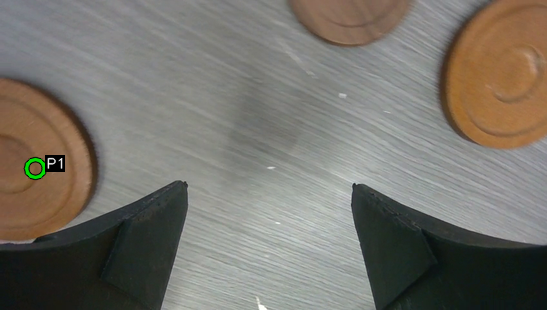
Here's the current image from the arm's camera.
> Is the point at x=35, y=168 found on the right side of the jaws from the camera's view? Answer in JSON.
{"value": false}
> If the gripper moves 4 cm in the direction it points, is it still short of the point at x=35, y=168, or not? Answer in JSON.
{"value": false}
